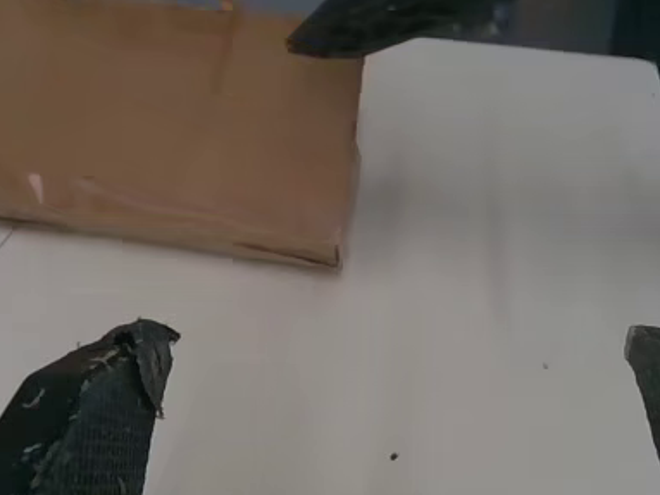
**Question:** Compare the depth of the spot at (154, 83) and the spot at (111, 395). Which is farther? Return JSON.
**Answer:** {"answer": "spot at (154, 83)"}

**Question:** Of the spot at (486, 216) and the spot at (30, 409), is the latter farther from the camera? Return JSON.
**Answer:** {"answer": false}

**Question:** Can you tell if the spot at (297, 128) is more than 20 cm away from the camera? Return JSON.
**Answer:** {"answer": true}

